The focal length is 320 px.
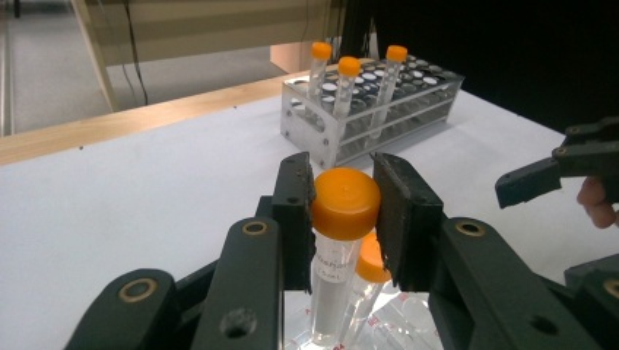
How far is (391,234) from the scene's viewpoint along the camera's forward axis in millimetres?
88

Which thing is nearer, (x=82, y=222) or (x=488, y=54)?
(x=82, y=222)

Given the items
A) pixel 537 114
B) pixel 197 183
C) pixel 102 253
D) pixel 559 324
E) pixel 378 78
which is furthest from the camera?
pixel 537 114

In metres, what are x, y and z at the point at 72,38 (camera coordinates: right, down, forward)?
(-1.864, -1.075, 2.472)

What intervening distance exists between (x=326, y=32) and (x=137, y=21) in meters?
0.957

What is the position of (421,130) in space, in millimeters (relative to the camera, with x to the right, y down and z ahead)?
(164, -65, 465)

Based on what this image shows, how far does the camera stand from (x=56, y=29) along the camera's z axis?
2.576 m

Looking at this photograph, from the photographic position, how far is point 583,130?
214 mm

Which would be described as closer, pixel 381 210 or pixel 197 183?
pixel 381 210

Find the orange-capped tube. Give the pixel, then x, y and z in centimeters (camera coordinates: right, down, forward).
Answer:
[336,241], at (0.8, 2.1, 9.9)

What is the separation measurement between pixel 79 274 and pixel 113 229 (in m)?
0.047

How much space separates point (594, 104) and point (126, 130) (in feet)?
3.777

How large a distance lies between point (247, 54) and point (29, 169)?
2394 mm

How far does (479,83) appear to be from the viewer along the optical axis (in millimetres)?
1157

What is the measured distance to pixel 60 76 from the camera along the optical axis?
6.443ft

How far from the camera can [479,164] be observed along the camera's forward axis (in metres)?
0.410

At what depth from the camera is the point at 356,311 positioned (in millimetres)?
156

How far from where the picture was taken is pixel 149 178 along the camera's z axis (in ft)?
1.106
